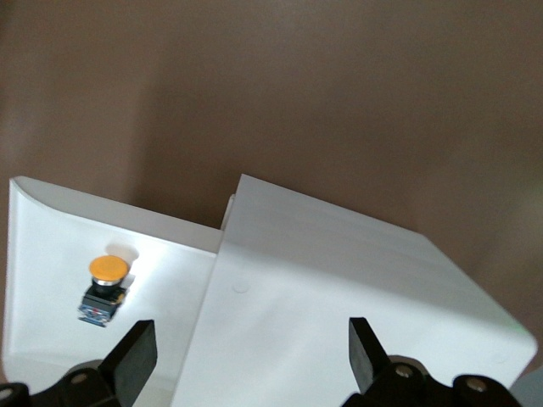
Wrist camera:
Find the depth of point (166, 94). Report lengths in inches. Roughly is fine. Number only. 20
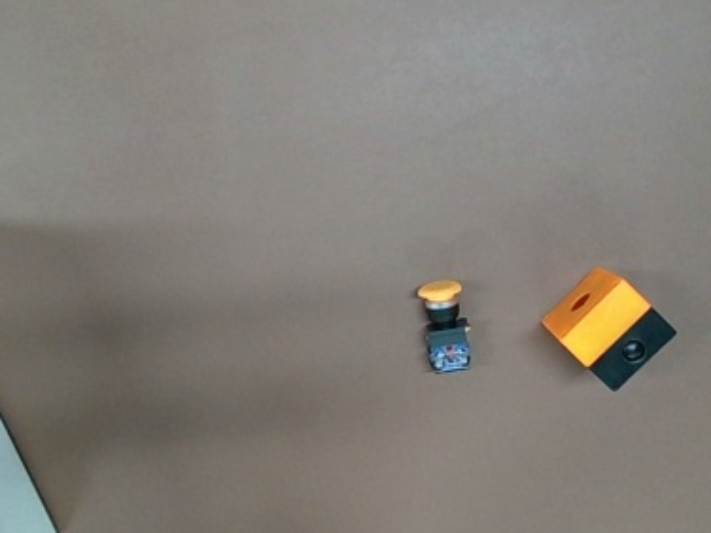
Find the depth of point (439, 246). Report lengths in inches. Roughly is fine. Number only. 26
